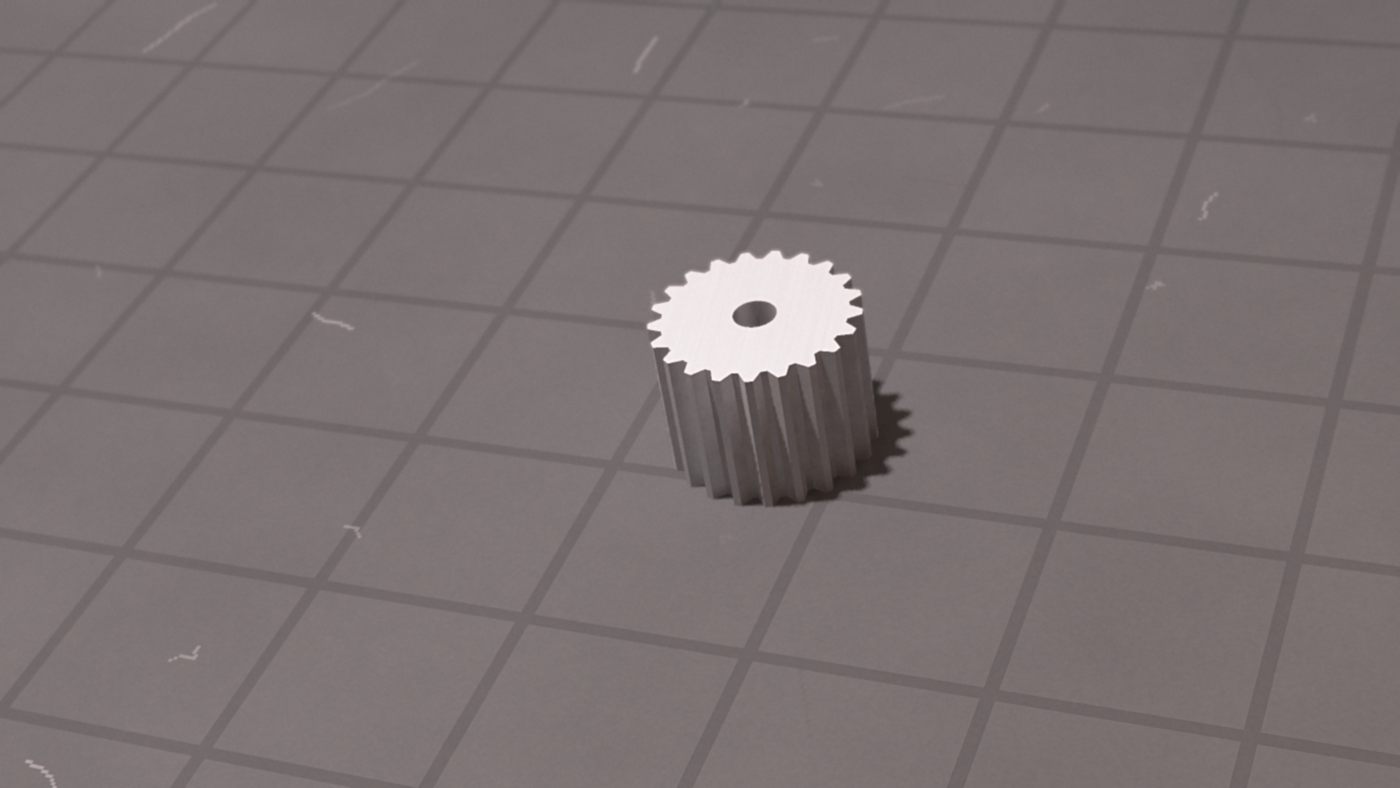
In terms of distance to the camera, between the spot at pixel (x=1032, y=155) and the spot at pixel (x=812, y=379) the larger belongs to the spot at pixel (x=1032, y=155).
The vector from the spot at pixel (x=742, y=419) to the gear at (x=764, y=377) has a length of 0.8cm.
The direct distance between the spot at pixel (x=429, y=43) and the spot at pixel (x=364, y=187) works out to 4.7cm.
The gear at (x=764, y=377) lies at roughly 29.8cm from the camera.
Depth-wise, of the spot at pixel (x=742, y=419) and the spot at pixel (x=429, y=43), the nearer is the spot at pixel (x=742, y=419).
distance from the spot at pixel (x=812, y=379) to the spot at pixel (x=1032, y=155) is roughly 8.6cm
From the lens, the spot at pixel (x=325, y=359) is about 35.1cm away.
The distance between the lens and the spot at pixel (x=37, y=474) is 33.8cm.
